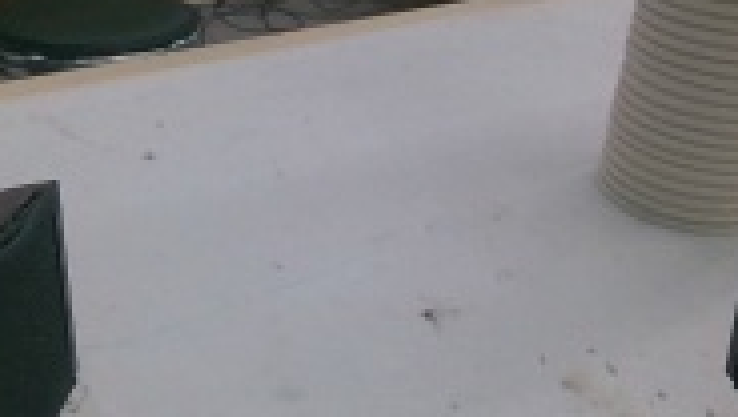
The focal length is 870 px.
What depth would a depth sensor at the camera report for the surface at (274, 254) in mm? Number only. 316
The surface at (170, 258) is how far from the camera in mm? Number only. 309
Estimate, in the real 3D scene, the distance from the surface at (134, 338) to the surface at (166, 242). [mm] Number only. 57
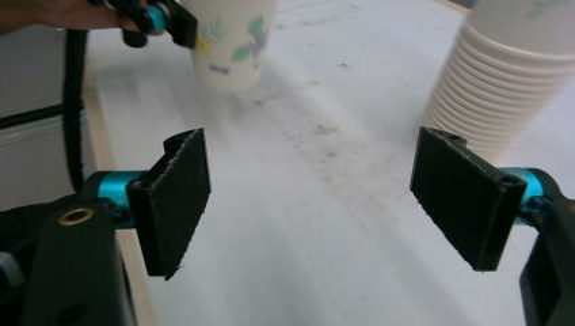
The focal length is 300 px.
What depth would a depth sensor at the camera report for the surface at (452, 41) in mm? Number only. 385
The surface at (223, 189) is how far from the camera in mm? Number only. 228
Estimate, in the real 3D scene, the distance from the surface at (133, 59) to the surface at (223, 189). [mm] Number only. 238
